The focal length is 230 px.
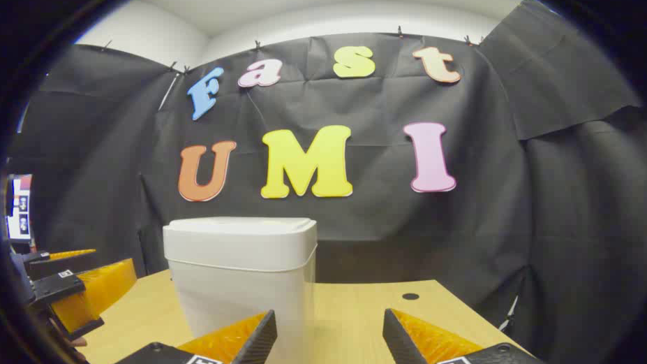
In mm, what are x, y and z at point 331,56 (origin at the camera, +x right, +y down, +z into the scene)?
(32, -723, 947)

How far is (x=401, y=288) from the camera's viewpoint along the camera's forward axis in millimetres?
638

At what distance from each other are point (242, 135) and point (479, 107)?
1.01m

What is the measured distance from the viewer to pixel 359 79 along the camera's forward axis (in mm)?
884

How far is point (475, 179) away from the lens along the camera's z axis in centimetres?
67.5

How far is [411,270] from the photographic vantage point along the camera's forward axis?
69.6cm

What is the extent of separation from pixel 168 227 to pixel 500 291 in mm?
1046

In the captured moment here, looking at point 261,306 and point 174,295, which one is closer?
point 261,306

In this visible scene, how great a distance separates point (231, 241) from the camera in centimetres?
22.4

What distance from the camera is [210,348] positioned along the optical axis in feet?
0.25

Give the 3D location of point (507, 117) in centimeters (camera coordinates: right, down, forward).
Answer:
(74.8, -35.2, 64.8)

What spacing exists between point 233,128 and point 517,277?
1421 millimetres

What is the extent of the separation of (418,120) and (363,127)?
0.708 ft

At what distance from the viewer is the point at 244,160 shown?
89.2 centimetres

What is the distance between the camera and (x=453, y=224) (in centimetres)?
67.8

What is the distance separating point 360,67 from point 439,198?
736 mm

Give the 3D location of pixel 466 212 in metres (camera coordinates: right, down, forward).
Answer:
(0.511, 0.103, 0.670)

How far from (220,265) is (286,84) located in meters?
0.97

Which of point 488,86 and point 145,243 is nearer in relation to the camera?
point 488,86

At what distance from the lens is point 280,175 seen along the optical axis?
84.7cm

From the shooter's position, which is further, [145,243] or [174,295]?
[145,243]

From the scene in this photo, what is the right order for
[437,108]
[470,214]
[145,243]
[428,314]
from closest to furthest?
[428,314] → [470,214] → [437,108] → [145,243]

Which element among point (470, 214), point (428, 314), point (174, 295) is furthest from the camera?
point (470, 214)
